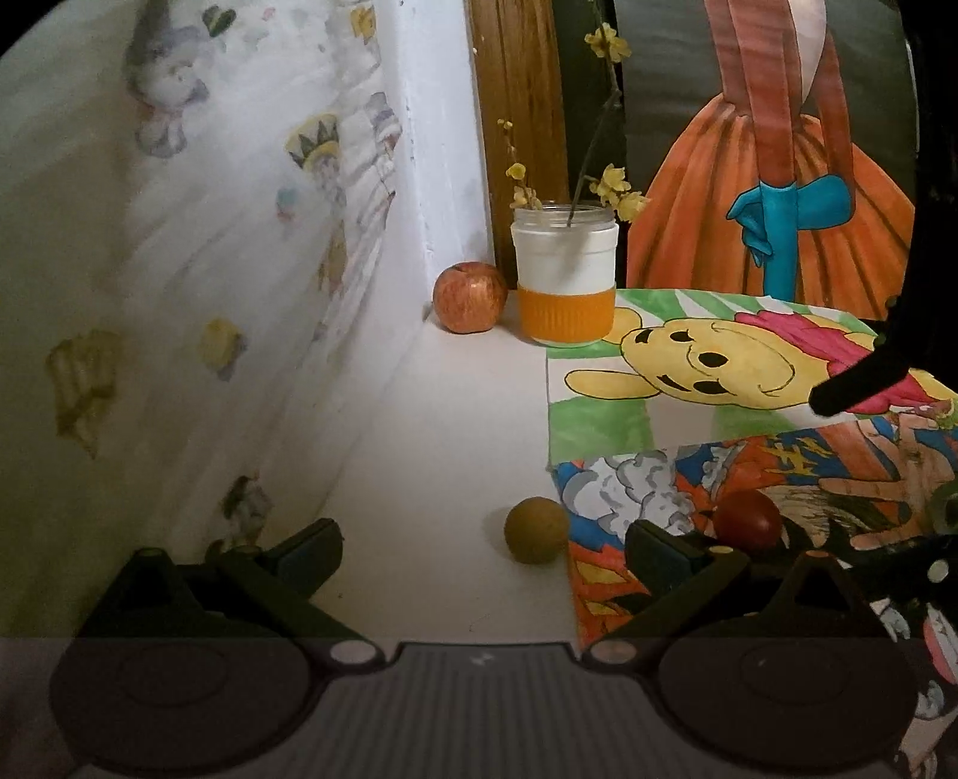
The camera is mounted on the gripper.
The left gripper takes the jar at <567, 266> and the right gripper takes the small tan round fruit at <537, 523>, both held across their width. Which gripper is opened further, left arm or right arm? left arm
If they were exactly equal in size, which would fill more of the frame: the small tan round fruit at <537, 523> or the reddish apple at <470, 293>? the small tan round fruit
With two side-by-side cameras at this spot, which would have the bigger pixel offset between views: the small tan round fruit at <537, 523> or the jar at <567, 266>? the small tan round fruit
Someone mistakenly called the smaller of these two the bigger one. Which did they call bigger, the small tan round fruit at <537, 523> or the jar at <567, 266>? the small tan round fruit
